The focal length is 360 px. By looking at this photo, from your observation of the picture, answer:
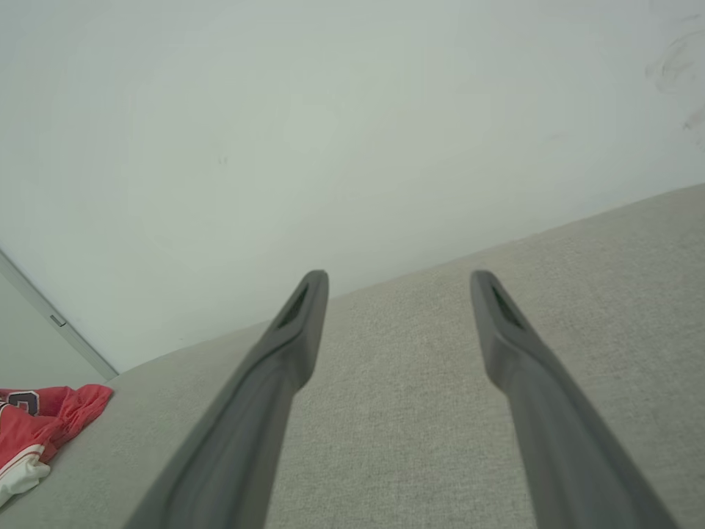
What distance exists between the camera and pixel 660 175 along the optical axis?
1.698 feet

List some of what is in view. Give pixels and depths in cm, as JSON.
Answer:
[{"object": "vertical wall corner strip", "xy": [15, 283], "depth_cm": 92.0}, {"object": "garment", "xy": [12, 434], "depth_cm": 49.7}]

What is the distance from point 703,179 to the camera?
1.651ft

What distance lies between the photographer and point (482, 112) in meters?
0.542

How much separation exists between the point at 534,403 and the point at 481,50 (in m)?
0.583

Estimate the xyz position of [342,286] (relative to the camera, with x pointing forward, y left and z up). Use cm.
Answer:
(74.8, 2.0, -4.4)

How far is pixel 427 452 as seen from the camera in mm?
242

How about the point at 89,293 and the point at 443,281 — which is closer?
the point at 443,281

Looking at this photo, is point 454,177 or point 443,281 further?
point 454,177

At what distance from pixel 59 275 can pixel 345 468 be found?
3.163 feet

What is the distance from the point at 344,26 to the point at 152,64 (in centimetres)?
33.9

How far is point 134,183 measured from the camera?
745 mm

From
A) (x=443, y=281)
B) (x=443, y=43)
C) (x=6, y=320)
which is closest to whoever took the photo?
(x=443, y=281)

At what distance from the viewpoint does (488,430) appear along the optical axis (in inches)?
9.16

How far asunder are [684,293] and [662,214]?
155mm

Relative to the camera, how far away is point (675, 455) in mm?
169

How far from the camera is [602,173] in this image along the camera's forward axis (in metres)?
0.538

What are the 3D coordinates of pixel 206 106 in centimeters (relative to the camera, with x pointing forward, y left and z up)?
(64.0, 25.2, 27.5)
